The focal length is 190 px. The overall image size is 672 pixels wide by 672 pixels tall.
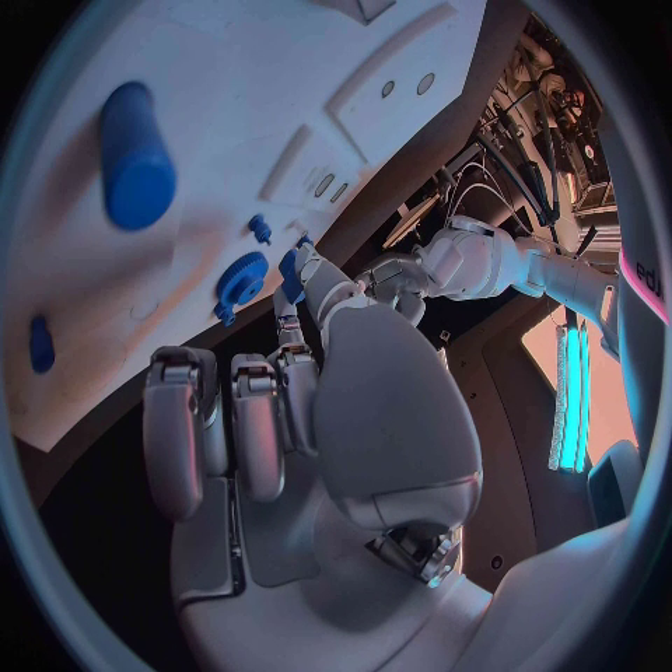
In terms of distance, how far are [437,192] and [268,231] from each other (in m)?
1.555

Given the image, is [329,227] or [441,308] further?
[441,308]

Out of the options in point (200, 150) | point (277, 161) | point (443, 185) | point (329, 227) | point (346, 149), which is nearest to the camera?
point (200, 150)

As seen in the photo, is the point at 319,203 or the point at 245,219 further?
the point at 319,203

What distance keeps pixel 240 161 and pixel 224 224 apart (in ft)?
0.142

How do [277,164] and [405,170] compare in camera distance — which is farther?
[405,170]

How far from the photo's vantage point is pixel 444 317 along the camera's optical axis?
102.60 inches

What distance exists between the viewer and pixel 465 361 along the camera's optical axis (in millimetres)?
2196

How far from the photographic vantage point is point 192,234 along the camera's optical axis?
0.313 ft

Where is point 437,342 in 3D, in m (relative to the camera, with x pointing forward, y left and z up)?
(2.688, -1.676, -0.083)

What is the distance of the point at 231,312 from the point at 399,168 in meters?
0.323

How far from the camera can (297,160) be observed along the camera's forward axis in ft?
0.350

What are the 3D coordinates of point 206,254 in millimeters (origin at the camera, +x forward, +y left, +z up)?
(121, 95, 50)

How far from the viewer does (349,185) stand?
0.191 meters

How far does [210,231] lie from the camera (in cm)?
10.7

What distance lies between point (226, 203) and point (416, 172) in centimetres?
43.6

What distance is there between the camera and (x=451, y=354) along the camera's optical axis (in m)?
2.518

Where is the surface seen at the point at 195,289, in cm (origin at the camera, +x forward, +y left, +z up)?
(14.0, 12.0, 3.3)

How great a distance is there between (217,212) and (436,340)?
311.0 cm

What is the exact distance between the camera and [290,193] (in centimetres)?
13.3

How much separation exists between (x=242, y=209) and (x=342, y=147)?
90 mm

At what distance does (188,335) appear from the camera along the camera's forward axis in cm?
18.6

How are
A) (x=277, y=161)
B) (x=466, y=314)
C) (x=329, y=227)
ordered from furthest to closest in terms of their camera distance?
1. (x=466, y=314)
2. (x=329, y=227)
3. (x=277, y=161)
